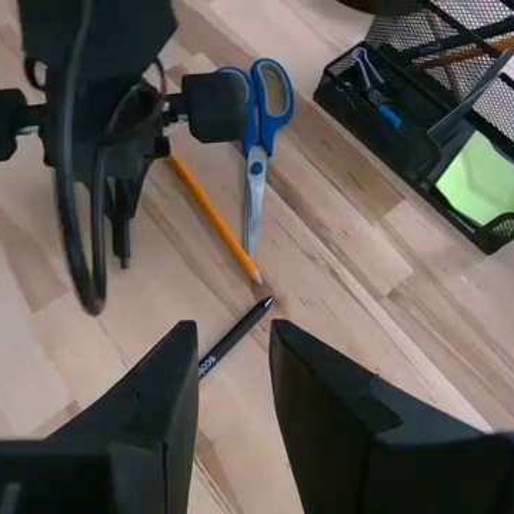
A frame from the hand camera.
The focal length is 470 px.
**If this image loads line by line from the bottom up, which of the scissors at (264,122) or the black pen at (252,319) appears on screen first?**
The black pen

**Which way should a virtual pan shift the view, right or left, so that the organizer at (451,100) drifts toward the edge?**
Left

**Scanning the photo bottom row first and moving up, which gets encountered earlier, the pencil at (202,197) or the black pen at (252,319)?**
The black pen

